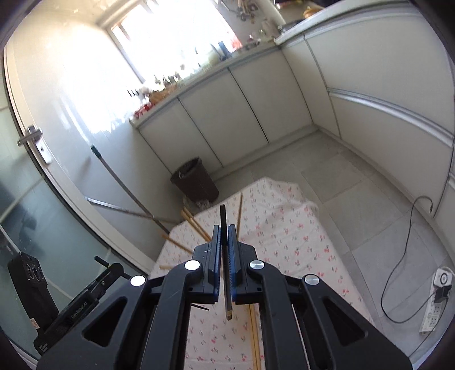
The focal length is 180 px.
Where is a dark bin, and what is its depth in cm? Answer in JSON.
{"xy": [192, 178], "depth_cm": 110.8}
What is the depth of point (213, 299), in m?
0.062
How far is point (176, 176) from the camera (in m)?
1.242
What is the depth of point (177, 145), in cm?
127.1
